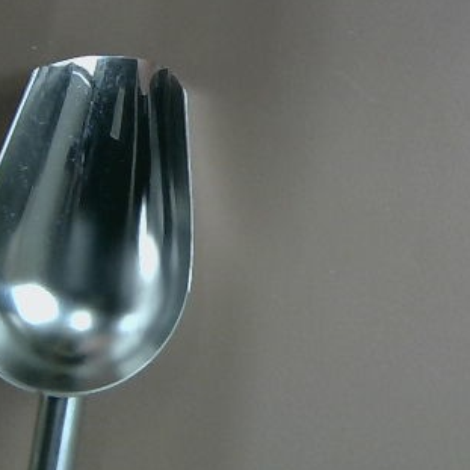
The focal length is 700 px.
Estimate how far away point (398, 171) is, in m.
0.328
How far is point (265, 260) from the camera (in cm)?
32.9
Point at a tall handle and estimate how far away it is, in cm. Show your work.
Location: (59, 413)
Opposite edges: (33, 445), (75, 451)
Size in the image = sqrt((75 - 33)^2 + (451 - 445)^2) = 42 px
Actual size: about 1.7 cm
Depth = focal length * actual size / size in the image = 700 * 1.7 / 42 = 28.3 cm
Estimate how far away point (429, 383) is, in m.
0.328
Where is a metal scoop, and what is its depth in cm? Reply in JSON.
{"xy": [73, 287], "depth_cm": 30.9}
